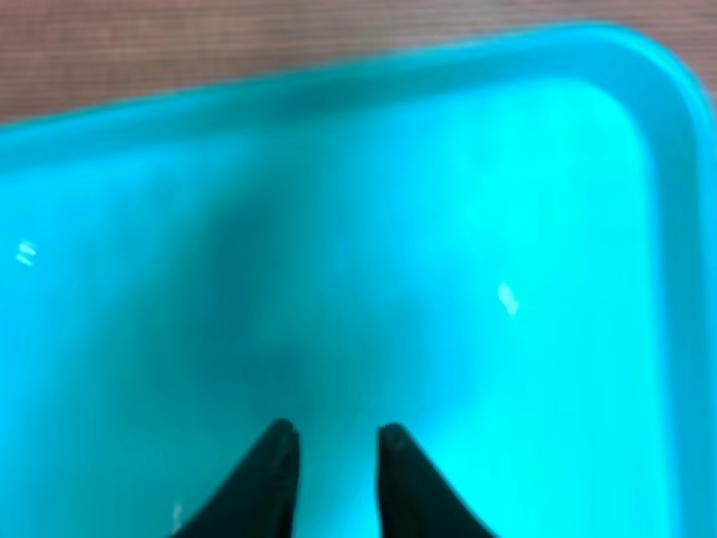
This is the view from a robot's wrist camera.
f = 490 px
**Question:** Am I, at my fingertips, closer than 0.07 meters to the teal tray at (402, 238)?
**Answer:** no

